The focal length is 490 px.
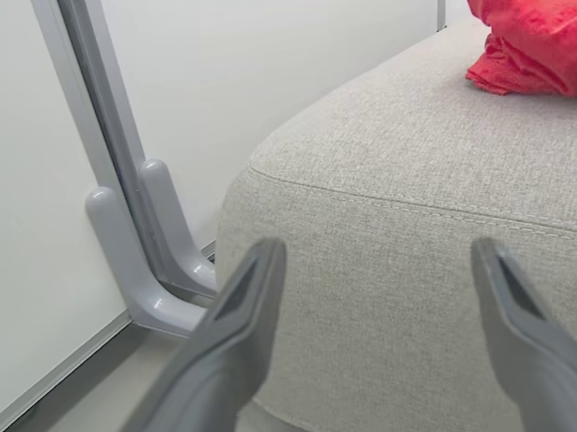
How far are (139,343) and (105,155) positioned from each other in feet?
0.889

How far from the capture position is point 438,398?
0.299 metres

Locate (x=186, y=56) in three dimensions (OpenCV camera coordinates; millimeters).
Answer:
(-128, -209, 673)

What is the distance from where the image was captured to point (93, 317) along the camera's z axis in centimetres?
63.0

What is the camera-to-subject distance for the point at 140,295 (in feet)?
2.185

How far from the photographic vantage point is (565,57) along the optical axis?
0.912ft

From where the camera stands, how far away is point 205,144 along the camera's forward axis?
73.2 centimetres

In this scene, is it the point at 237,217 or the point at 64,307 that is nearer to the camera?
the point at 237,217

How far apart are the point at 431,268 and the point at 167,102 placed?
0.488 m

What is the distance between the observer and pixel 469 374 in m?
0.275

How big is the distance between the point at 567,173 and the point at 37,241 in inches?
20.27

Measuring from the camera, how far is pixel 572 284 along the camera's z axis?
0.226m

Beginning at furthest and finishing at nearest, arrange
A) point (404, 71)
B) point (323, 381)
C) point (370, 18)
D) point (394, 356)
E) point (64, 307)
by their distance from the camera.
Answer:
point (370, 18) > point (64, 307) > point (404, 71) > point (323, 381) > point (394, 356)

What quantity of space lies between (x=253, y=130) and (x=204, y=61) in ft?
0.472

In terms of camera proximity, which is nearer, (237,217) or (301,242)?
(301,242)

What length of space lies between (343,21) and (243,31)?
299mm

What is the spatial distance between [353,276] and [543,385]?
0.246 metres

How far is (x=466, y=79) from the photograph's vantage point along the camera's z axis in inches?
14.37

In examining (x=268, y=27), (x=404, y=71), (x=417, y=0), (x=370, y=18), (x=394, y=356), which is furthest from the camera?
(x=417, y=0)

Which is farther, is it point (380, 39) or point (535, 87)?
point (380, 39)

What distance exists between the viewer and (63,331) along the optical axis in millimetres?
599

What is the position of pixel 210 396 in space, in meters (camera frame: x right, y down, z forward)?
(-0.011, 0.027, 0.075)

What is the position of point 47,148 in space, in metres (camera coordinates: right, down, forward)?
(-0.239, -0.069, 0.549)
